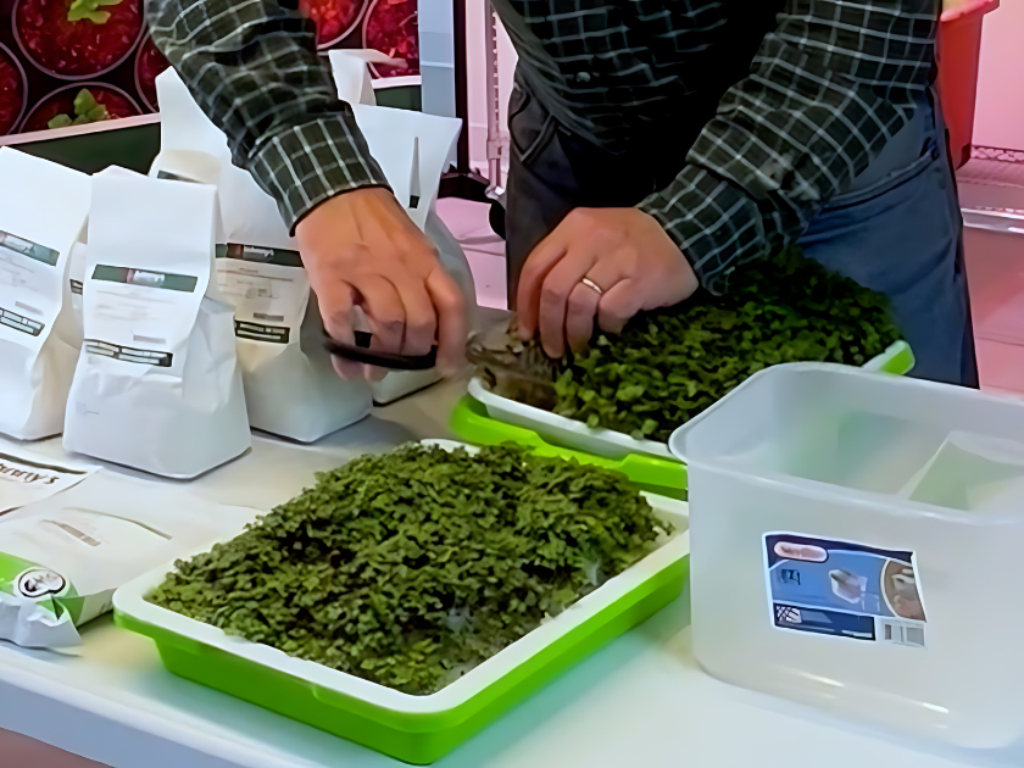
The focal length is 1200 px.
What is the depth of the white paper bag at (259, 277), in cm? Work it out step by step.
Edge pixels: (161, 74), (341, 428)
Real size ≈ 33.5 cm
Apparent size = √((341 - 161)² + (428 - 74)²) = 397 px
Depth = focal length × real size / apparent size = 1200 × 33.5 / 397 = 101.3 cm
